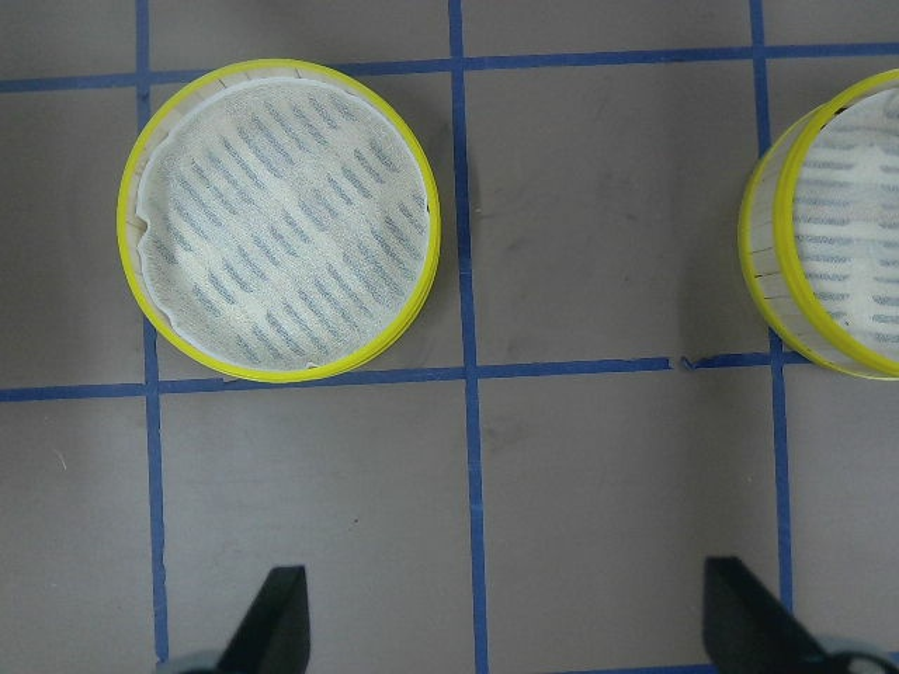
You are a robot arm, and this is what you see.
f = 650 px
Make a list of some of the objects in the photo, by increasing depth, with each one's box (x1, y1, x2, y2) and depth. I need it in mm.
- yellow-rimmed round container: [117, 59, 441, 383], 446 mm
- white striped cloth: [138, 77, 430, 371], 481 mm
- yellow-rimmed round container: [739, 70, 899, 379], 483 mm
- white striped cloth: [794, 90, 899, 359], 484 mm

